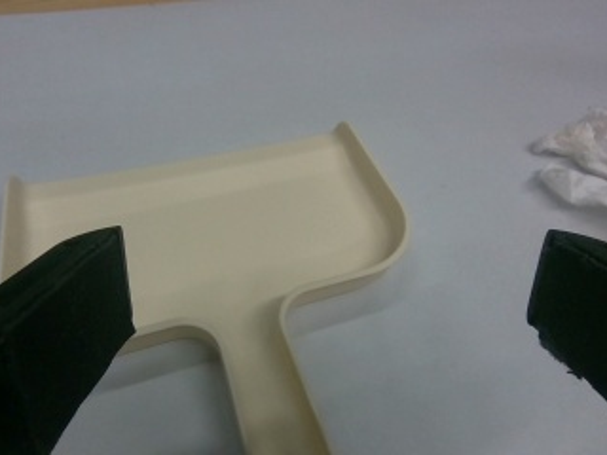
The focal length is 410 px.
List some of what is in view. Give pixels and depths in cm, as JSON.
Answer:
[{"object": "dustpan", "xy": [202, 228], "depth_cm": 19.8}]

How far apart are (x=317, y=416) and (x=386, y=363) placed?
4.1 cm

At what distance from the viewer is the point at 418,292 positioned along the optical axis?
0.191 meters

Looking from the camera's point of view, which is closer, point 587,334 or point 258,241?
point 587,334

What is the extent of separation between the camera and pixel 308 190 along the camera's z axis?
0.220 metres

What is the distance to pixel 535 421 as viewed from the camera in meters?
0.162

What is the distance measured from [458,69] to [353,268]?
0.205m

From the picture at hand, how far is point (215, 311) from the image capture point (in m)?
0.173

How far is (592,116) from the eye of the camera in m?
0.260

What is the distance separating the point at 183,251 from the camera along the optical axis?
0.189 meters

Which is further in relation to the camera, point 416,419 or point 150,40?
point 150,40

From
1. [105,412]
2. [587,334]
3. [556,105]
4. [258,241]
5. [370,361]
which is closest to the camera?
[587,334]

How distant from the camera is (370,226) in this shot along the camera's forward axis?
0.210m

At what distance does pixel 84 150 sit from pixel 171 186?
0.058m

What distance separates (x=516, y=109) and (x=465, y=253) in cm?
14.3

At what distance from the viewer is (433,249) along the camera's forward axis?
0.208m

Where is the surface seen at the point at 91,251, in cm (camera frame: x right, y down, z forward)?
(-3.9, 0.4, 7.4)

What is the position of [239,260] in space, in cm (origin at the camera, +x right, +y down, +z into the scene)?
(-2.9, 1.5, 19.0)
